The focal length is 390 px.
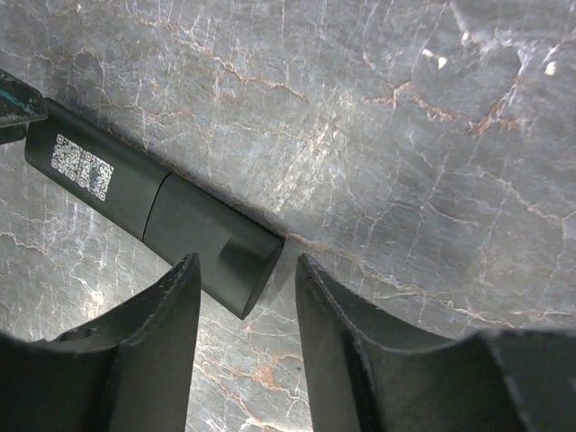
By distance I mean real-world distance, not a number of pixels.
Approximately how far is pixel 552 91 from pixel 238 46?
113 millimetres

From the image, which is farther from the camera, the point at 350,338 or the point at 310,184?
the point at 310,184

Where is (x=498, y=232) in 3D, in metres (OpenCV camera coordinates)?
(0.072, 0.006, 0.141)

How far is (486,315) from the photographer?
5.79 inches

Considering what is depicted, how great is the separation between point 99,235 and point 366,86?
159 mm

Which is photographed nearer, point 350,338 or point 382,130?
point 350,338

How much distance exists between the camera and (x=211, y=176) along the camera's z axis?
177mm

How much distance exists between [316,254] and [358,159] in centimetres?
4.3

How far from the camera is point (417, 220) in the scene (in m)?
0.150

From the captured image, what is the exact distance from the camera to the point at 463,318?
0.492ft

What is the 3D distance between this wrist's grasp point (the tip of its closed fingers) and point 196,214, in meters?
0.036

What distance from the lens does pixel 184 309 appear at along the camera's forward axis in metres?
0.103

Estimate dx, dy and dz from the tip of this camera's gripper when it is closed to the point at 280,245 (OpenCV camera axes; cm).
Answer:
(1.2, -0.5, 1.5)

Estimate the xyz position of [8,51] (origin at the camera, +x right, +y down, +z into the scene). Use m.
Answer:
(-0.163, -0.096, 0.212)

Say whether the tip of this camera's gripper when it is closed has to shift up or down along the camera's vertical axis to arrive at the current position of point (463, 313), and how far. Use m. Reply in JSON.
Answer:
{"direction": "down", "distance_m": 0.019}

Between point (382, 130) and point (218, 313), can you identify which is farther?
point (218, 313)

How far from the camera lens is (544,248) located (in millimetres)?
138

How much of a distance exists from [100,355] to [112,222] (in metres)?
0.156

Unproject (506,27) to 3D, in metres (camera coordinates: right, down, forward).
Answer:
(0.069, -0.060, 0.131)

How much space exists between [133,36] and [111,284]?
0.132 meters

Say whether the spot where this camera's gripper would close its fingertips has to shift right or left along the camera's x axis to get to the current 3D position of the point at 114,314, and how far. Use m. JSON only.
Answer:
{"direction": "left", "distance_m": 0.024}

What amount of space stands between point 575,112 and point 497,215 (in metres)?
0.038

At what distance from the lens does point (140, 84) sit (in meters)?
0.183

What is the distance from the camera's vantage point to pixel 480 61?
135 millimetres

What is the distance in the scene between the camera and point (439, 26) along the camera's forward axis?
13.7 cm

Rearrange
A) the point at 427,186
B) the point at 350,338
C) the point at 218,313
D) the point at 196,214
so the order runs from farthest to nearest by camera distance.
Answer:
the point at 218,313
the point at 196,214
the point at 427,186
the point at 350,338

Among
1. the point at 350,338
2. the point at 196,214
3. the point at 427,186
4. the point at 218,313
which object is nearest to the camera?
the point at 350,338
